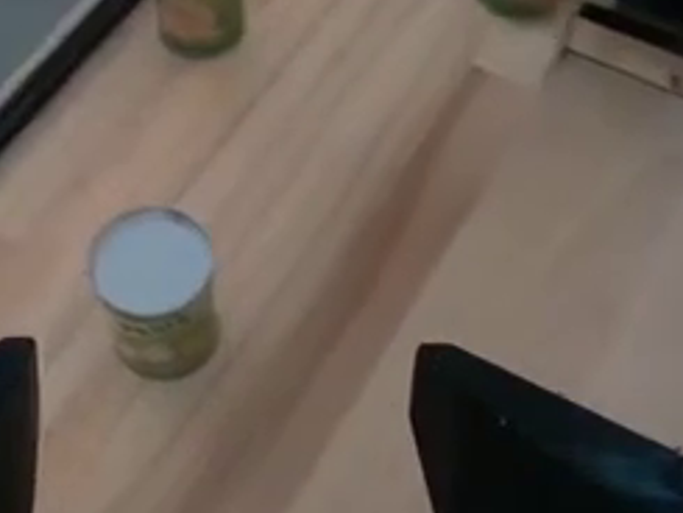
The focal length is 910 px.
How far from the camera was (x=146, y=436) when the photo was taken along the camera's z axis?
1.742 feet

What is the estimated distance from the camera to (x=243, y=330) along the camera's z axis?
57.0cm

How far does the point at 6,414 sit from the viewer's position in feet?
0.270

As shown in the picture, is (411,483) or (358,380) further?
(358,380)

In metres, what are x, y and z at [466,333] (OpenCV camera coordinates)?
(0.053, 0.034, 0.424)

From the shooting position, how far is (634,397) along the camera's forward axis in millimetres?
417

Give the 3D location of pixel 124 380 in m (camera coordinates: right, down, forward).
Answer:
(-0.135, 0.077, 0.546)

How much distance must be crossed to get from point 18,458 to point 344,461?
0.309 m

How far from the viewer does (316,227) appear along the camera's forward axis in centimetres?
61.0

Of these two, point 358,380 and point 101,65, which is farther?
point 101,65

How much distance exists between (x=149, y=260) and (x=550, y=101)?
0.738 feet

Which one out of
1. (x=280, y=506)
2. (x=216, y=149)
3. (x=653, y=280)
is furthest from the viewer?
(x=216, y=149)

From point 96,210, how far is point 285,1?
234 mm

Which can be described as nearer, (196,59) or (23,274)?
(23,274)

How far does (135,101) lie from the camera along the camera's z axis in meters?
0.650

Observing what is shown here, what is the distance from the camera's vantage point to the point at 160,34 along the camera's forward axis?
26.63 inches

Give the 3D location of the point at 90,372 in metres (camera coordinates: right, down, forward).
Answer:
(-0.157, 0.072, 0.547)

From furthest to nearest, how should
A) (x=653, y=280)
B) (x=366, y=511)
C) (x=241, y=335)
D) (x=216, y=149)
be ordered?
(x=216, y=149) > (x=241, y=335) > (x=653, y=280) > (x=366, y=511)

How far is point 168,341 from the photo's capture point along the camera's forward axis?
501 millimetres

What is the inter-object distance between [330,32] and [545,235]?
310 mm

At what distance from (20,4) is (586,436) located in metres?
1.909

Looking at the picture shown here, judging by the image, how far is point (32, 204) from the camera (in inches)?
23.63
